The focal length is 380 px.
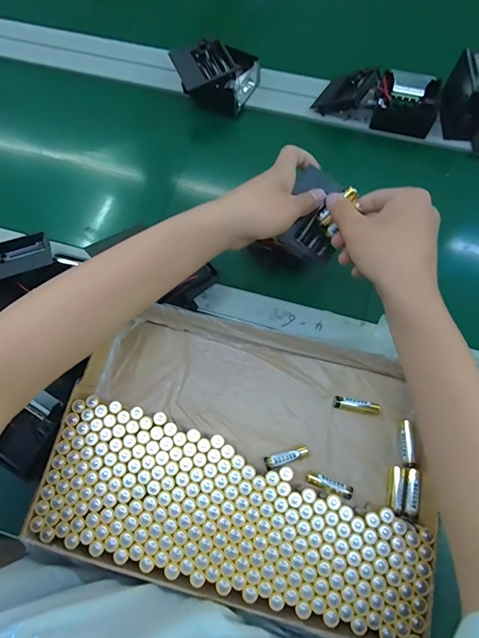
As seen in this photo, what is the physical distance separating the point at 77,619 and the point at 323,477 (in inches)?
9.88

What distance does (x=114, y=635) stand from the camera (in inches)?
10.29

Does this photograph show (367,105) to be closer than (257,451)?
No

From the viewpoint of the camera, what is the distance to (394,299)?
332mm

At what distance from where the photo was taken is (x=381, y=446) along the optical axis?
16.75 inches

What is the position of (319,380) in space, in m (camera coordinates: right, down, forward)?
(0.094, 0.072, 0.450)

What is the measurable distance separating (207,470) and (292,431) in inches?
4.19

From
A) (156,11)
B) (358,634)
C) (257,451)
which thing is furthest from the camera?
(156,11)

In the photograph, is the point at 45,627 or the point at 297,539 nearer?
the point at 45,627

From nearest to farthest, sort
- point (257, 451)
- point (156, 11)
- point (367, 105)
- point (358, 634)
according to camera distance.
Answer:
point (358, 634)
point (257, 451)
point (367, 105)
point (156, 11)

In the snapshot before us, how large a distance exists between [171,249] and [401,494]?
347 mm

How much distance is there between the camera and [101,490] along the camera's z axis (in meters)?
0.377

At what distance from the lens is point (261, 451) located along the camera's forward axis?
42.3 cm

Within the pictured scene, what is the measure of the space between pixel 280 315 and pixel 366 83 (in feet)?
1.198

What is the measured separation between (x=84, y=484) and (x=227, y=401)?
6.61 inches

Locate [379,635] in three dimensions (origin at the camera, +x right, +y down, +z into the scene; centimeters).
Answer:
(12.2, 27.6, 33.4)

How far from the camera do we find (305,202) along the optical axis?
0.410m

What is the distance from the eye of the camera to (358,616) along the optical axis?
338mm

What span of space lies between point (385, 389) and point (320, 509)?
15.4 centimetres

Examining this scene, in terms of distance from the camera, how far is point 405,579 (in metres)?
0.346

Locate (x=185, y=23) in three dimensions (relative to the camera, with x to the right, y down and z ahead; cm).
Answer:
(-13.2, -72.9, 94.7)

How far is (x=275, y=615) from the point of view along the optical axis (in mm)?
340

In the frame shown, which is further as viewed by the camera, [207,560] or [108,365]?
[108,365]
